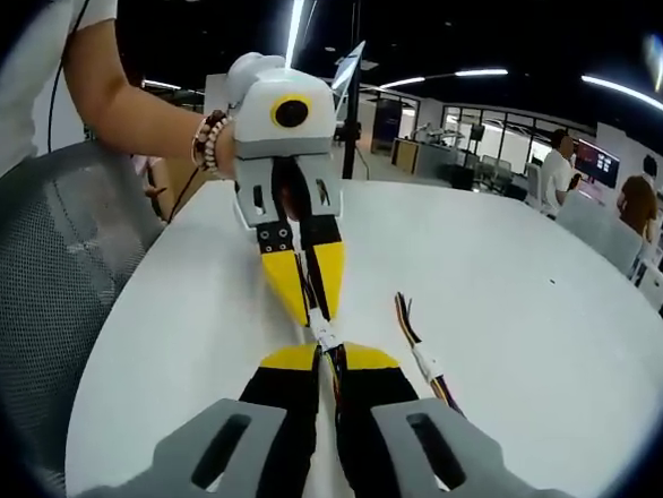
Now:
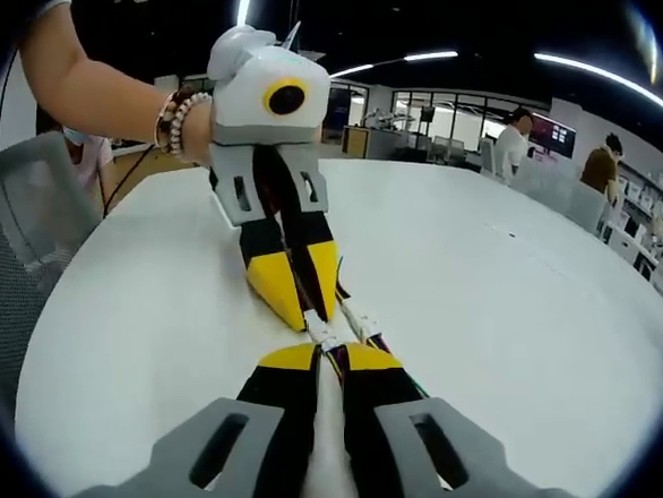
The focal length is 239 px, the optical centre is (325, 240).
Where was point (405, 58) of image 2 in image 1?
[456, 73]
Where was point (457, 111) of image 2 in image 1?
[506, 130]
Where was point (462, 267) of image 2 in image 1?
[507, 313]
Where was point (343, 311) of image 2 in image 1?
[413, 349]
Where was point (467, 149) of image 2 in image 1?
[514, 172]
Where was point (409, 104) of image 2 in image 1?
[459, 120]
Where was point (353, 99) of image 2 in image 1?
[404, 110]
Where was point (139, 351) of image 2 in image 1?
[233, 375]
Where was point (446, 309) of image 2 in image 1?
[490, 351]
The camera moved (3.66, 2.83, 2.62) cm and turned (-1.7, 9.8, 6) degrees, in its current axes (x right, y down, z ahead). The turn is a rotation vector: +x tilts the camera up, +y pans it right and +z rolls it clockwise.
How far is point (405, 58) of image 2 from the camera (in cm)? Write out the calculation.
Match in image 1: (456, 73)
Lens distortion: too large to triangulate
Estimated depth: about 378.2 cm
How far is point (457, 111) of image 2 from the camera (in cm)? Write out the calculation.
Match in image 1: (506, 130)
Lens distortion: too large to triangulate
Estimated depth: about 456.2 cm
